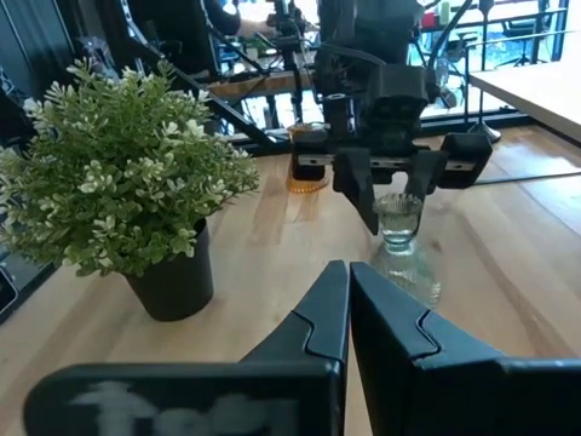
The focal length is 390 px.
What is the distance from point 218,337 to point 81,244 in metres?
0.14

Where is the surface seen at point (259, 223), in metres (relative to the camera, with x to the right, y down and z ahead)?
(-0.040, 0.007, 0.524)

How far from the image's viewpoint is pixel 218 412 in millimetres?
35

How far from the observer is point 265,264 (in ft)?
1.43

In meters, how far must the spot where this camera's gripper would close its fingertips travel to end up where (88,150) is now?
0.24

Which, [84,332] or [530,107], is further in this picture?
[84,332]

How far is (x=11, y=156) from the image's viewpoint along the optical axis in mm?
283

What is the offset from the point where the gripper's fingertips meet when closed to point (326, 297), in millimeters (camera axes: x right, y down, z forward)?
(-11, -2, -27)

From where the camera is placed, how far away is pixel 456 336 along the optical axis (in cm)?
6.4

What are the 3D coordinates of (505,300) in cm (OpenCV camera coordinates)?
(18.3, 7.1, 32.3)

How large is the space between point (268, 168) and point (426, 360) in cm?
65.9

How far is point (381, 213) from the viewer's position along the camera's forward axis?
304mm

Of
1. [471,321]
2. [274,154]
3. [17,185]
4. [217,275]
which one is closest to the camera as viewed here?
[17,185]

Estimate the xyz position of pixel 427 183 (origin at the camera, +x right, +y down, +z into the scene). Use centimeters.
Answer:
(11.7, -2.9, 32.8)

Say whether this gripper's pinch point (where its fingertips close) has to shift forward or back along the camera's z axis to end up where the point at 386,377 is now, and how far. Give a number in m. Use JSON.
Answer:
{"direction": "back", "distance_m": 0.036}

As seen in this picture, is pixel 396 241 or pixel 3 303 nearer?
pixel 396 241

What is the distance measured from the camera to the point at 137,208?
273 millimetres

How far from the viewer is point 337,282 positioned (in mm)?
89

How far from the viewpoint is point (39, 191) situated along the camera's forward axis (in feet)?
0.93

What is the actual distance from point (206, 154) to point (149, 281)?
0.400 feet

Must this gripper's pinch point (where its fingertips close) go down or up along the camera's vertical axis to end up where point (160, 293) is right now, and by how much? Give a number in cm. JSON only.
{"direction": "down", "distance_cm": 4.8}

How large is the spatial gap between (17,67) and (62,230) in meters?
3.19

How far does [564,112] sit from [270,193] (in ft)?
1.33

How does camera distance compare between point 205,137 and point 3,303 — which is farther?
point 3,303

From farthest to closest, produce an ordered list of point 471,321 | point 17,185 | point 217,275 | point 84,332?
point 217,275, point 84,332, point 471,321, point 17,185

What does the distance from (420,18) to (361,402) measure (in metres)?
0.32

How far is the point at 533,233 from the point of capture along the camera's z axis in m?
0.40
